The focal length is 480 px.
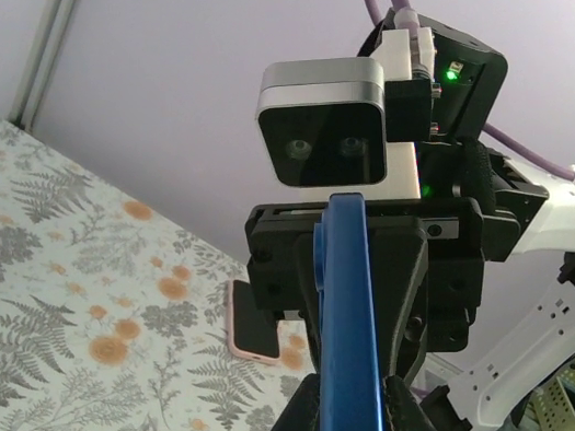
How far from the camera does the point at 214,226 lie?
0.872 meters

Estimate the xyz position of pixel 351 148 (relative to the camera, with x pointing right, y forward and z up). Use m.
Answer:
(0.022, 0.165, 0.023)

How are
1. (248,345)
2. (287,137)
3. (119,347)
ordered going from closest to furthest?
(287,137), (119,347), (248,345)

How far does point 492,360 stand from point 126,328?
429 millimetres

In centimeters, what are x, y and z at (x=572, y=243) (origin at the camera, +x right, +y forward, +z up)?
(21.3, 33.1, -2.1)

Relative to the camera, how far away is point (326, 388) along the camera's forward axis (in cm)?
7.3

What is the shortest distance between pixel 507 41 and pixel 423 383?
572 mm

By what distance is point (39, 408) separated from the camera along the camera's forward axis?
1.525 ft

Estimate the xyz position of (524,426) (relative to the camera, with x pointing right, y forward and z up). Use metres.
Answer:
(0.447, 0.835, -0.400)

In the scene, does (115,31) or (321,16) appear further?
(115,31)

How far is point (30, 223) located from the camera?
654mm

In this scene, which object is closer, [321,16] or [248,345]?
[248,345]

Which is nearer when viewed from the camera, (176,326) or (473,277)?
(473,277)

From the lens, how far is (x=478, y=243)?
193mm

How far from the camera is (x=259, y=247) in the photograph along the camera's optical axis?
199 mm

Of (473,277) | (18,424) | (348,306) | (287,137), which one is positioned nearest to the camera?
(348,306)

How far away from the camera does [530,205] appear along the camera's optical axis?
0.291 m

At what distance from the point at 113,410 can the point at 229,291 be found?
0.891ft

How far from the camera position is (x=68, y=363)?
51.6 centimetres

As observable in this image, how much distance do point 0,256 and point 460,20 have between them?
2.196 feet

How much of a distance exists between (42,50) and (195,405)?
60.4cm

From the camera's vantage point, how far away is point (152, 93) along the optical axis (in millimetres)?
806

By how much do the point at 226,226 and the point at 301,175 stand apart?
0.700 m
